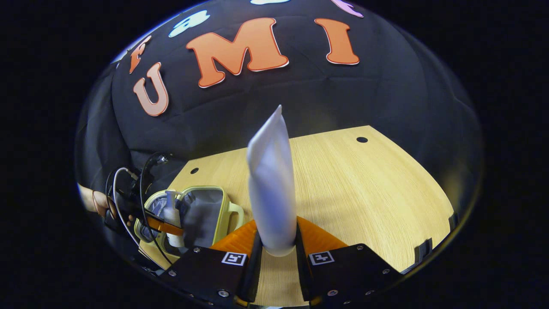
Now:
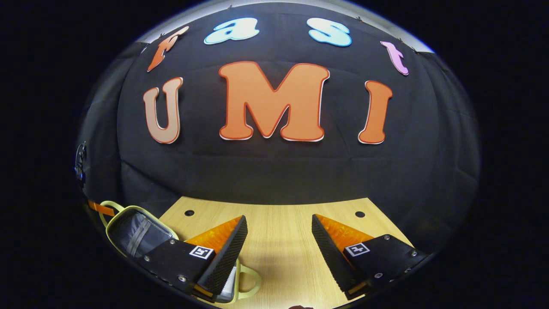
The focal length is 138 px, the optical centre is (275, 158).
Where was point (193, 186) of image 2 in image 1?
[193, 143]
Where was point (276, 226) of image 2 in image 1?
hidden
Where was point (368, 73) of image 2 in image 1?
[314, 13]
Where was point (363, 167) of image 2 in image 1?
[348, 89]
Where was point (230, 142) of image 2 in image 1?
[209, 88]
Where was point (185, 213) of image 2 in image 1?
[191, 172]
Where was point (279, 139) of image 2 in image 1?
[249, 72]
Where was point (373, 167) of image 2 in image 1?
[360, 89]
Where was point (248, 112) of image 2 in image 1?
[216, 62]
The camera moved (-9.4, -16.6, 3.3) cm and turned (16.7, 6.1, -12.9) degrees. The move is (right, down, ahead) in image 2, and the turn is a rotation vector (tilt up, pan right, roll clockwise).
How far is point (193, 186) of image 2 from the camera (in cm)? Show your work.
In image 1: (193, 143)
Lens distortion: too large to triangulate
Depth ≈ 58.4 cm
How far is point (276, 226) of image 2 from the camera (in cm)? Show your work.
In image 1: hidden, so can't triangulate
Depth ≈ 52.6 cm
